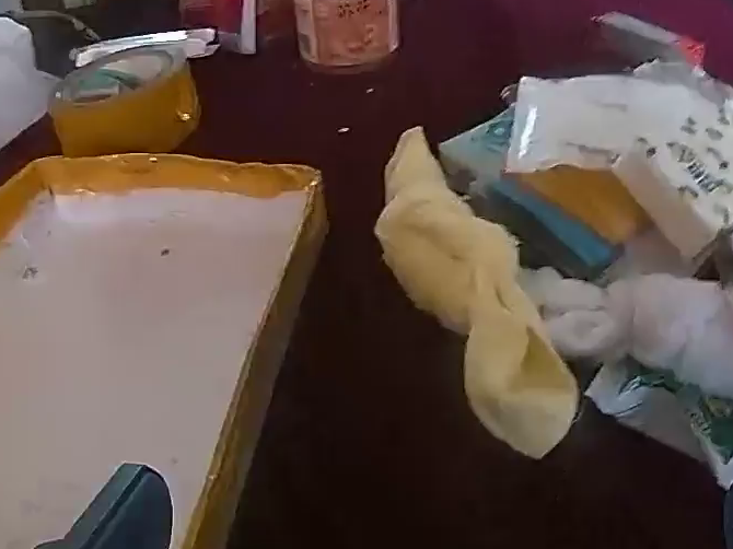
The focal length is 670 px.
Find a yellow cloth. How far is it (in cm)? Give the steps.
Position in the image: (455, 263)
Endpoints: (434, 316), (518, 267)
Apparent size = √((518 − 434)² + (316 − 267)²) = 97 px
Actual size ≈ 4.1 cm
Distance from the camera = focal length × actual size ÷ apparent size = 670 × 4.1 ÷ 97 = 28.3 cm
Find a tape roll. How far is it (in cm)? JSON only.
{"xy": [132, 100], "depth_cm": 39.4}
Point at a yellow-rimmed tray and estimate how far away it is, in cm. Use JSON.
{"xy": [103, 316], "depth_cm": 30.5}
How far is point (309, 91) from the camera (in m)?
0.479
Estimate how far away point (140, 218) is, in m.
0.353
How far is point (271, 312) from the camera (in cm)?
25.8
